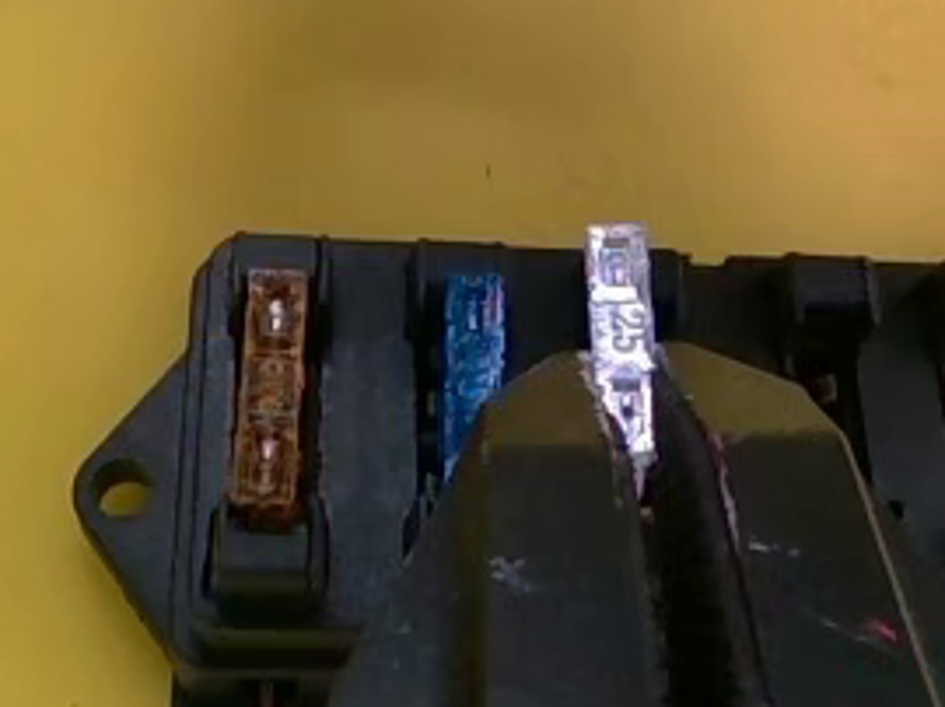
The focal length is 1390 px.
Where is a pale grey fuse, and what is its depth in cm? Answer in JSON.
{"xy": [610, 306], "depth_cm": 10.5}
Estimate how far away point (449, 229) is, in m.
0.150
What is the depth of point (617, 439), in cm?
8.1
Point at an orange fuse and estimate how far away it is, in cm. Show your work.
Position in the image: (271, 425)
Edge pixels: (263, 520), (281, 272)
Apparent span = sqrt((281 - 263)**2 + (520 - 272)**2) = 249 px
True span ~ 2.2 cm
Distance = focal length * true span / apparent span = 1390 * 2.2 / 249 = 12.3 cm
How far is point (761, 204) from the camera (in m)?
0.157
